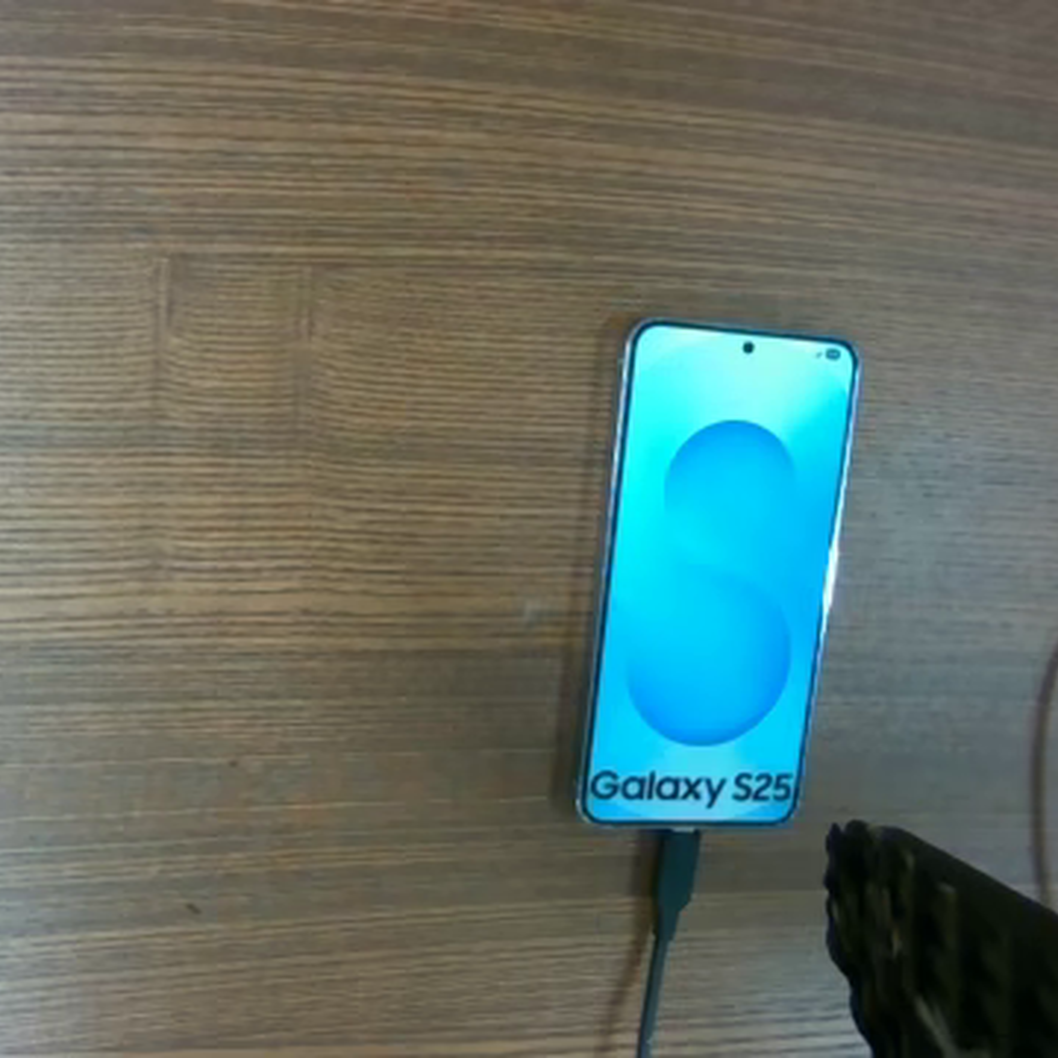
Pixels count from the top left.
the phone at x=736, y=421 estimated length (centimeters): 14
